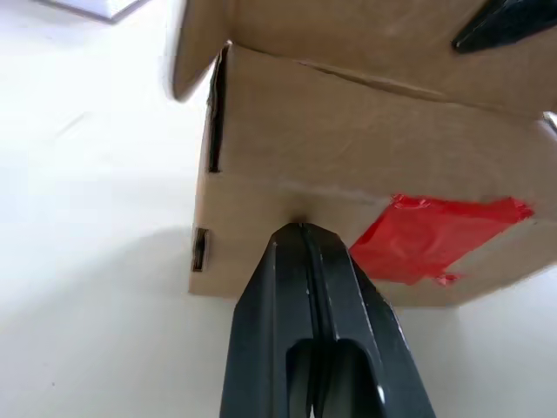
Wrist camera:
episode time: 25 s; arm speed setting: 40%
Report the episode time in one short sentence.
The episode time is 25 s.
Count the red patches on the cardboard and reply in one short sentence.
There is one red patch.
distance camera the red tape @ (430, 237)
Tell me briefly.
The camera is 0.10 m from the red tape @ (430, 237).
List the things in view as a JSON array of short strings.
["cardboard box", "red tape", "black gripper", "white surface", "black object at the top right", "white object at the top left"]
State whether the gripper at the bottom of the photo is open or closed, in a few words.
It is closed.
